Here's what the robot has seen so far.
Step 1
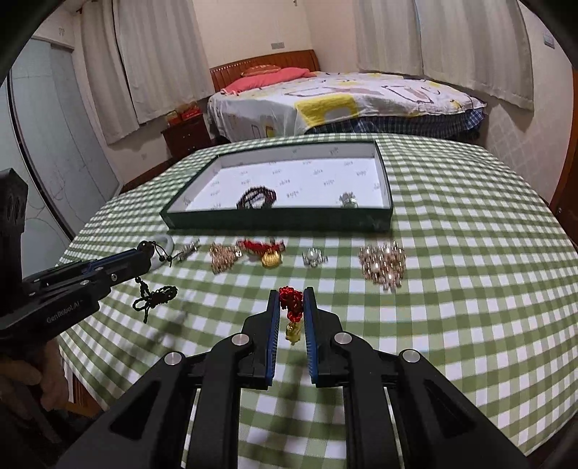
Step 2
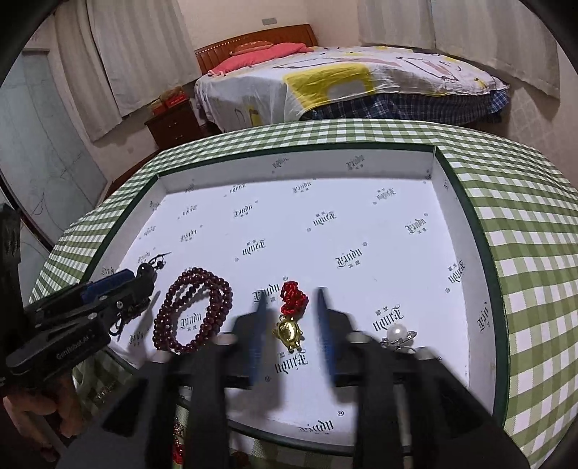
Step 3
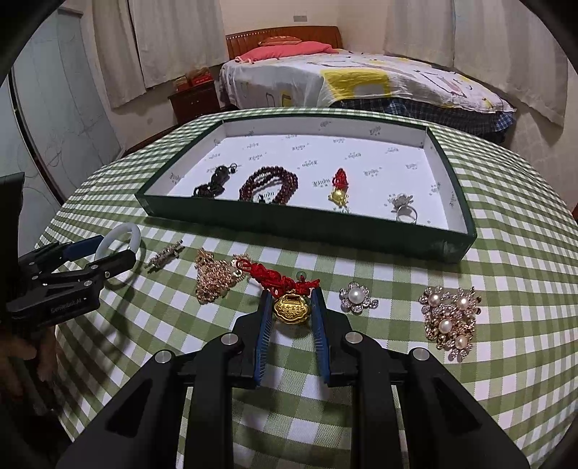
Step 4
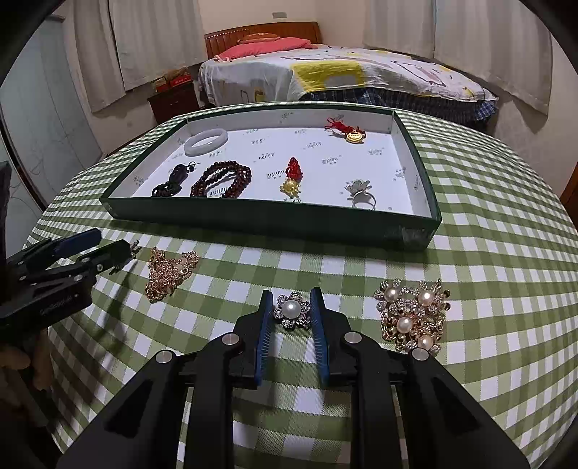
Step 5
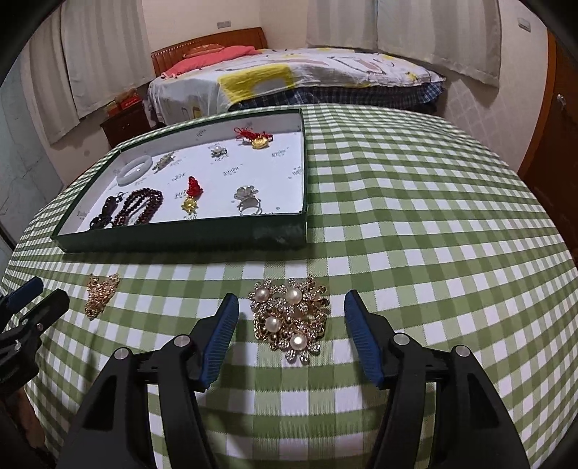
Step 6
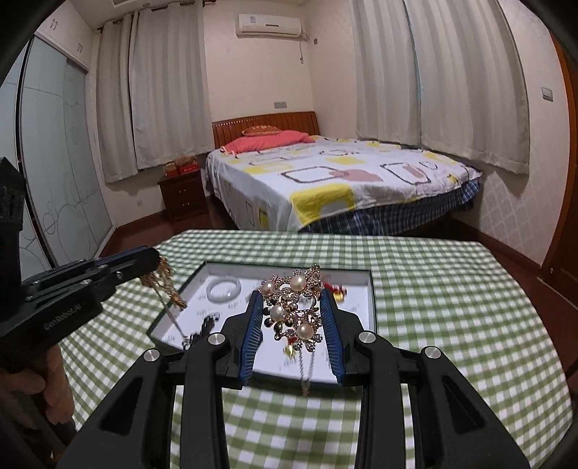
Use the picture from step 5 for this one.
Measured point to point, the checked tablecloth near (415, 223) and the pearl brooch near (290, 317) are 0.13 m apart.
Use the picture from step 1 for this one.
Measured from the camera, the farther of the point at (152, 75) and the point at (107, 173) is the point at (107, 173).
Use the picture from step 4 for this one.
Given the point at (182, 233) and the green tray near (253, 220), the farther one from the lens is the point at (182, 233).
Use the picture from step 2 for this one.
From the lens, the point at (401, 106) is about 0.46 m away.
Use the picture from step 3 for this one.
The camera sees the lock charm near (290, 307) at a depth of 0.12 m.
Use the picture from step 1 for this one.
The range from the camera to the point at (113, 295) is 0.24 m.
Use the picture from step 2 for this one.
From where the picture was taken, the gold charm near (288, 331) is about 0.12 m away.
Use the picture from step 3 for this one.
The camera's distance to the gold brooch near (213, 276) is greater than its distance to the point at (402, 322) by 0.03 m.
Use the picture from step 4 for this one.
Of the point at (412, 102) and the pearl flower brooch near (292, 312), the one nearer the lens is the pearl flower brooch near (292, 312).
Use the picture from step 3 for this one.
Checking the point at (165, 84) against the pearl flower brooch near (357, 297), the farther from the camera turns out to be the point at (165, 84).
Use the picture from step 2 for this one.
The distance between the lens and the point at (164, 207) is 0.25 m.
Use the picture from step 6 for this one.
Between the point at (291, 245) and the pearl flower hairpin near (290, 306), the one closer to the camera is the pearl flower hairpin near (290, 306).
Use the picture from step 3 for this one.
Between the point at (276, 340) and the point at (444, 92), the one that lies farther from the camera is the point at (444, 92).
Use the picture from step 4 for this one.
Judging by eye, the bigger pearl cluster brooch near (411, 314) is 0.11 m from the camera.
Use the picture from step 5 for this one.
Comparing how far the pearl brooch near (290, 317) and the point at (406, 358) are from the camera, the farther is the pearl brooch near (290, 317).
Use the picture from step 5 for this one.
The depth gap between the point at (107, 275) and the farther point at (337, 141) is 0.11 m.
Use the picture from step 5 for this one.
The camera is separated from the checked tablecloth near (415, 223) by 0.16 m.
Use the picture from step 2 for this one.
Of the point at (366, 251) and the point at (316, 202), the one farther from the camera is the point at (316, 202).
